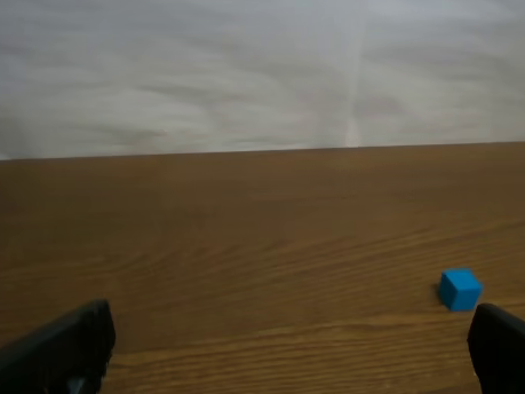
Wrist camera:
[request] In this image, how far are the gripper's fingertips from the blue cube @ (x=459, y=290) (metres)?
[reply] 0.290 metres
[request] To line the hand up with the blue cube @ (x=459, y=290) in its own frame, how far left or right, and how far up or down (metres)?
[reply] 0.143 metres to the right, 0.157 metres down
